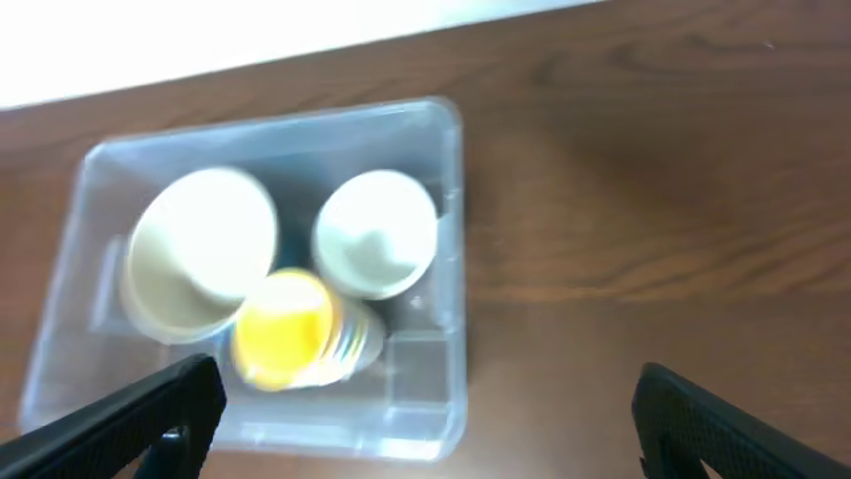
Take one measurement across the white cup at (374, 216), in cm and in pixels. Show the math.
Real size ≈ 12.5 cm
Opposite edges: (374, 170), (374, 298)
Size in the image = 298 − 170 = 128 px
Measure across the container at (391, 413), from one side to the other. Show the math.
Real size ≈ 28.1 cm
Opposite edges: (241, 448), (257, 120)
Size in the image = √((257 − 241)² + (448 − 120)²) = 328 px
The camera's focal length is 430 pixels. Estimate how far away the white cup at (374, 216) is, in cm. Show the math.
Distance from the camera = focal length × real size ÷ size in the image = 430 × 12.5 ÷ 128 = 42.0 cm
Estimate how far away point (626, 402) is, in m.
0.387
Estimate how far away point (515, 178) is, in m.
0.471
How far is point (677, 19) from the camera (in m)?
0.479
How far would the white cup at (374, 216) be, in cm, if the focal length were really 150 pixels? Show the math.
Distance from the camera = focal length × real size ÷ size in the image = 150 × 12.5 ÷ 128 = 14.6 cm
